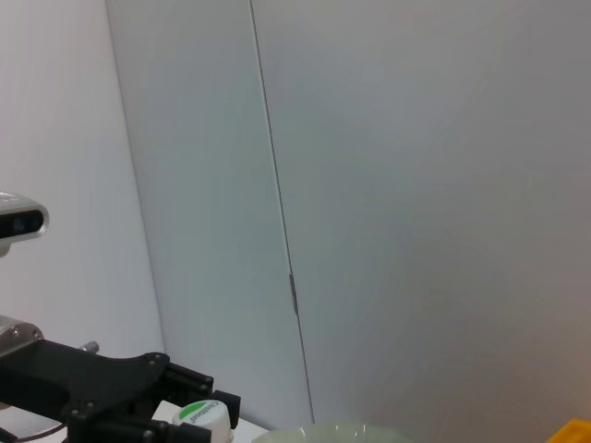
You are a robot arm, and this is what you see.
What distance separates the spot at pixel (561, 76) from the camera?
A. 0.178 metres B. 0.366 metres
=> B.
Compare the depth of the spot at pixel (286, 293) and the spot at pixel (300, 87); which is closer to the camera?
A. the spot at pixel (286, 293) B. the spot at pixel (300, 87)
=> B.
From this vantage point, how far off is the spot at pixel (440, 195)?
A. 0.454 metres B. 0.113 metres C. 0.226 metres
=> A.
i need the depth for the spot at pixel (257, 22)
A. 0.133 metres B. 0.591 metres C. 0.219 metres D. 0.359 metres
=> B.
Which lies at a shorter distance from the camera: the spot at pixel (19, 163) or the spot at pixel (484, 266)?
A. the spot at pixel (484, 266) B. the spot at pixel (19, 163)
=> A.
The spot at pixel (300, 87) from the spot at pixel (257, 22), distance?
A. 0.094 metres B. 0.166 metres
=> A.
